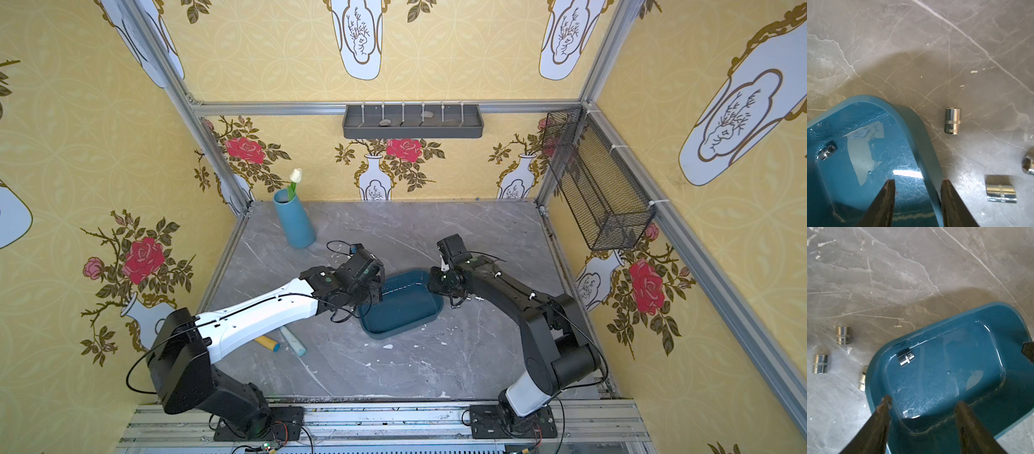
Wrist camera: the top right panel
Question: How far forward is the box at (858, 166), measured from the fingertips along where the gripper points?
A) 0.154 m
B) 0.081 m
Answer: B)

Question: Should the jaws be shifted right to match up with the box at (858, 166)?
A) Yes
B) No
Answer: B)

